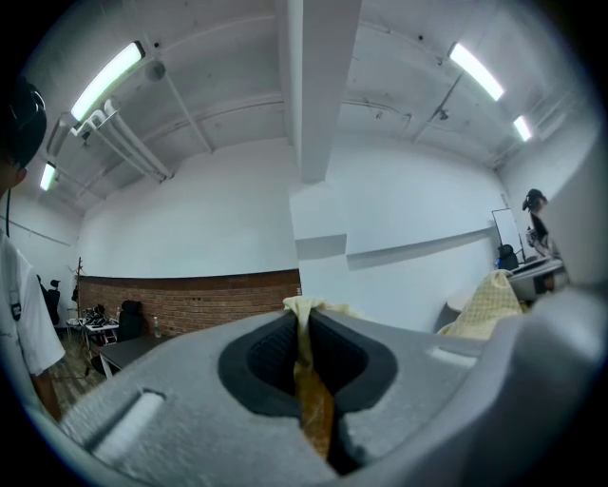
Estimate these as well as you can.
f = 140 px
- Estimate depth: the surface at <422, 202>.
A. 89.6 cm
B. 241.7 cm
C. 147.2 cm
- C
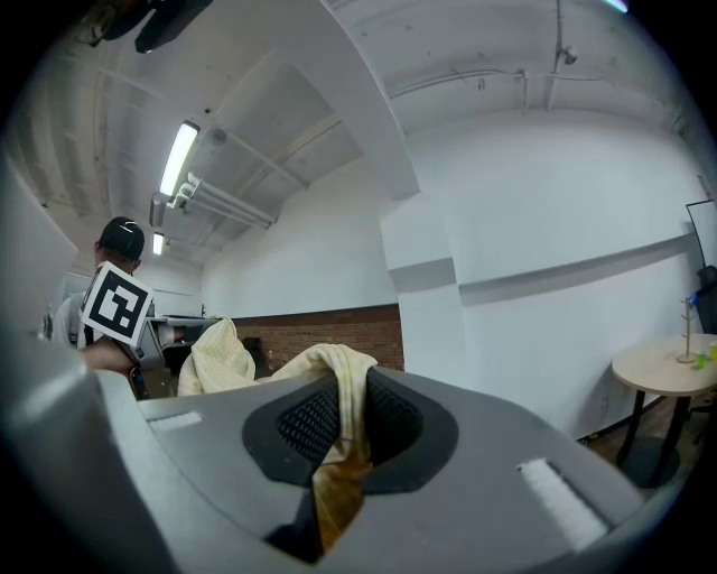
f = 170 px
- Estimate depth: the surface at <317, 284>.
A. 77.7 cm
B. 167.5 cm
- B
